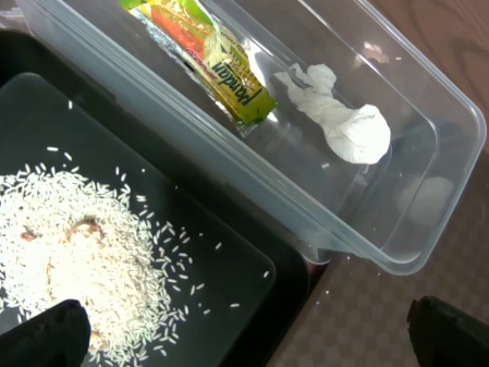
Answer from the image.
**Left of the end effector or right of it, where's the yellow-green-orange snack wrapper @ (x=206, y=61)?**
Left

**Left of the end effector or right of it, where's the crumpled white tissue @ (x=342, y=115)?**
Right

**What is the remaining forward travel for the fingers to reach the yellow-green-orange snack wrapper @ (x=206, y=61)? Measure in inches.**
Approx. 8.8 in

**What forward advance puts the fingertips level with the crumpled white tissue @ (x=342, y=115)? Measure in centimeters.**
Approx. 21.0 cm

